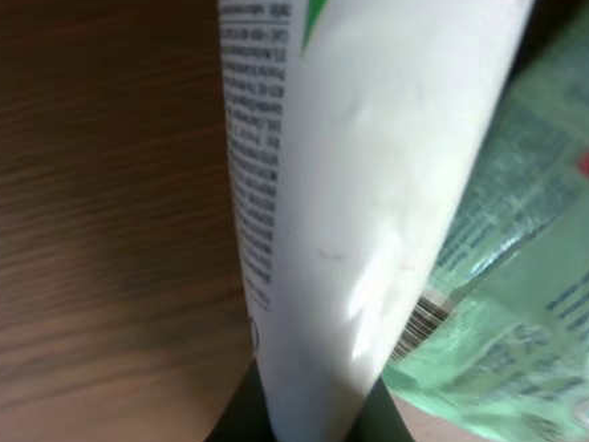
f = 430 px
The spot at (588,191) is at a depth of ten centimetres.
Measured from the camera, the spot at (39,35) sits behind the spot at (321,349) by two centimetres.
The spot at (268,303) appears at a camera distance of seven centimetres.
Relative to the camera, the spot at (441,355) sits at a depth of eleven centimetres.
Along the camera's viewing axis, the spot at (181,181) is eleven centimetres out.
